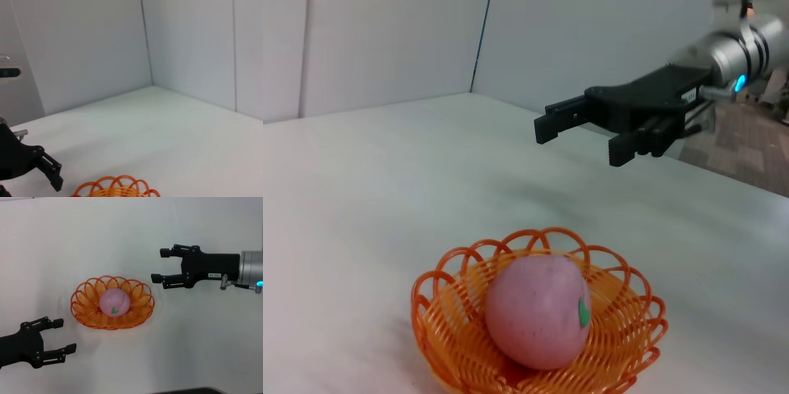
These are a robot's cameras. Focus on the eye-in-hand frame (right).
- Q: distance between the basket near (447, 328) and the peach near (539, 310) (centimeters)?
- about 5.2 cm
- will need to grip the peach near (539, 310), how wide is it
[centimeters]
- about 5.6 cm
